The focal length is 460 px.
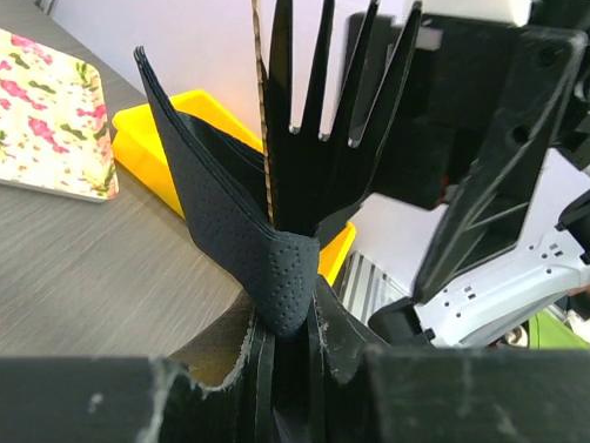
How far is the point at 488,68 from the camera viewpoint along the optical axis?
0.666 ft

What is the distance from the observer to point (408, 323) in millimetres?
547

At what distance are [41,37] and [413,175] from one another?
71.9 centimetres

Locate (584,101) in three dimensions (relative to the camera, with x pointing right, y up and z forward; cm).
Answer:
(18.2, 7.5, 28.6)

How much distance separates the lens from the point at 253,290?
0.330ft

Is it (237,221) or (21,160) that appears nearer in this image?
(237,221)

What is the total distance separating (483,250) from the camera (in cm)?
21.6

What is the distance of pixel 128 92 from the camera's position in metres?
0.78

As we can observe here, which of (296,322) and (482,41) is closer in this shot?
(296,322)

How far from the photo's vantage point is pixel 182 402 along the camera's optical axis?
0.107ft

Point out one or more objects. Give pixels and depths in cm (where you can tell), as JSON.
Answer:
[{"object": "utensils", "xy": [316, 168]}, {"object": "folded paper napkin", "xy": [234, 222], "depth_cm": 9.8}]

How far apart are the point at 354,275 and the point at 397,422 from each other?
2.676 ft

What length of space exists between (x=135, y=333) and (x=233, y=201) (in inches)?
16.90

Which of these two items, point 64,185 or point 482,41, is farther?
point 64,185

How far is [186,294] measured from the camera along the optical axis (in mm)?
556

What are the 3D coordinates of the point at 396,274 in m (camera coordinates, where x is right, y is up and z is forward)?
(0.200, -0.104, 0.905)

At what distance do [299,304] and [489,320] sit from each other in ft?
1.57

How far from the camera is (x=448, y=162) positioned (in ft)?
0.77
